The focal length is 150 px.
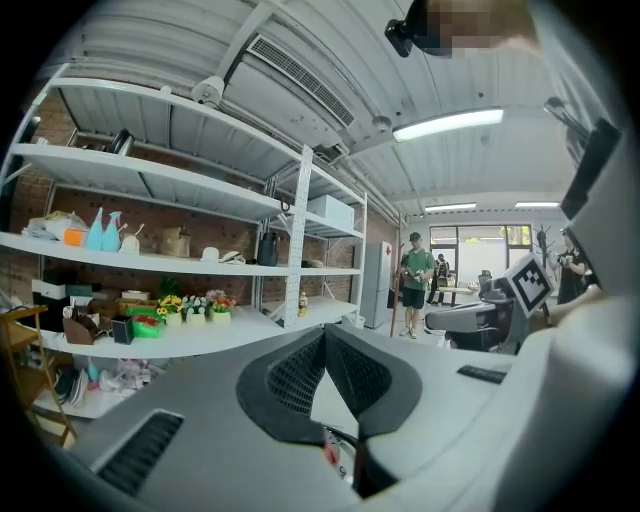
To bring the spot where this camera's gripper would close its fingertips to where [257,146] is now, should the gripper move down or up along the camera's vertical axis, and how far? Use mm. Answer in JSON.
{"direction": "up", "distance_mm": 854}

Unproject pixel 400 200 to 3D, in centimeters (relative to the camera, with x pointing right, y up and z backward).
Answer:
(187.2, 140.3, -333.4)

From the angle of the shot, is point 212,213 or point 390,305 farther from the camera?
point 390,305

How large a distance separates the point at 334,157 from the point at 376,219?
7.095 ft

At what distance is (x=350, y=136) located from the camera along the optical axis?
1.808 meters

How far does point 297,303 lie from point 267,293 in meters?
0.688

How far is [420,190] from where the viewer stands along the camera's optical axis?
300.7cm

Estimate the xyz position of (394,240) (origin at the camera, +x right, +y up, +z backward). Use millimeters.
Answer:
(2443, 600, -4927)

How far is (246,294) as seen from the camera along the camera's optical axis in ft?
4.642

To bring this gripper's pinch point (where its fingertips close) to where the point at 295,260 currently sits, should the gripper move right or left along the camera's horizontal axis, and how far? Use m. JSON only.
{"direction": "left", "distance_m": 0.203}

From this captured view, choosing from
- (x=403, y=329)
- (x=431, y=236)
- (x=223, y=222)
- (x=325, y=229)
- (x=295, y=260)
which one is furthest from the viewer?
(x=431, y=236)

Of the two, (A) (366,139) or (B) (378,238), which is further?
(B) (378,238)

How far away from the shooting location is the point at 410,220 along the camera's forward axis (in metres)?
4.929

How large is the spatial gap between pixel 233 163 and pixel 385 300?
2.996 metres

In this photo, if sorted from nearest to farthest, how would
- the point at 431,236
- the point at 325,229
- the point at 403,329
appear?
the point at 325,229 < the point at 403,329 < the point at 431,236

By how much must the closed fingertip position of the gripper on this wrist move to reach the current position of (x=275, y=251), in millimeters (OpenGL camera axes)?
(-321, 95, -846)

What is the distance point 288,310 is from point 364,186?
2551mm

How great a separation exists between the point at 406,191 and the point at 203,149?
3844 millimetres

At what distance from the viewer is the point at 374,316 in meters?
2.394

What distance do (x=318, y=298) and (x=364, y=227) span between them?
1091mm

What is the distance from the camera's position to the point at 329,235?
6.412 feet

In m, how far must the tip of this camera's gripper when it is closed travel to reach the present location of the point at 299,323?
1.118

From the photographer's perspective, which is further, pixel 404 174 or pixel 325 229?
pixel 404 174

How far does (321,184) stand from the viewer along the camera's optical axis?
1.426m

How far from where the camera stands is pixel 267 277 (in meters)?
1.591

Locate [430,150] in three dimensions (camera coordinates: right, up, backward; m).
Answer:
(1.667, 1.681, -1.776)

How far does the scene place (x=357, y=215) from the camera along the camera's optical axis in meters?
3.057
